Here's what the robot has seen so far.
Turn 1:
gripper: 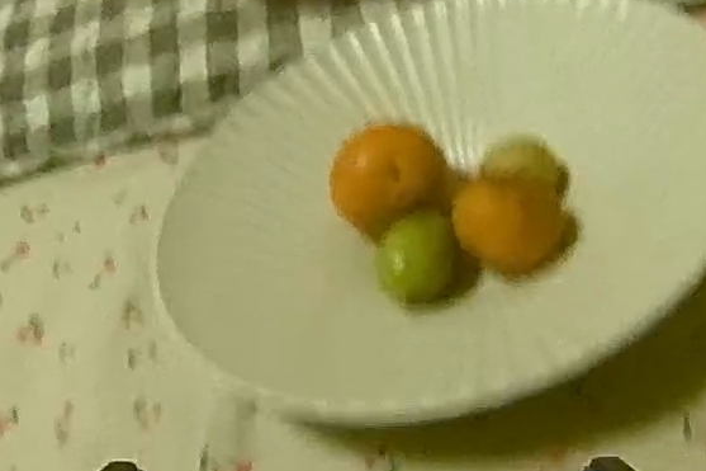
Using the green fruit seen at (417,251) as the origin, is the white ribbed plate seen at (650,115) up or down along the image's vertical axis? up
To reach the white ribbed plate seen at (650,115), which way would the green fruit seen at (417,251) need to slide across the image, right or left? right
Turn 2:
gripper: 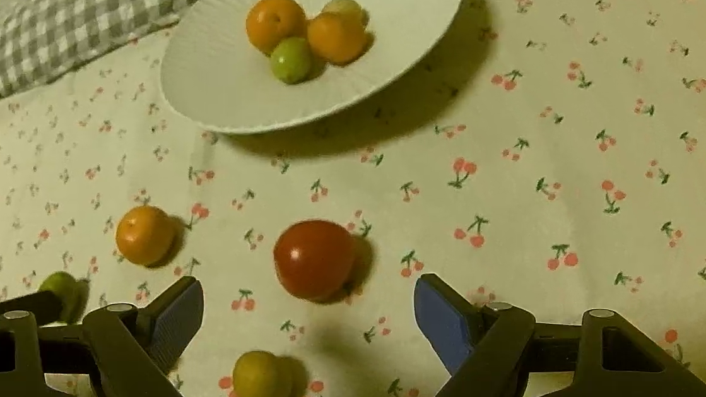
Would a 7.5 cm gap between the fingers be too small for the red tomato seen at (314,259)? no
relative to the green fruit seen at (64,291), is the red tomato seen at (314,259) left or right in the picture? right
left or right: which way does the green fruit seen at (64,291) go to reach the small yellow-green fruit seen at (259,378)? right
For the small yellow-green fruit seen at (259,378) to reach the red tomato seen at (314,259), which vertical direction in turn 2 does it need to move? up
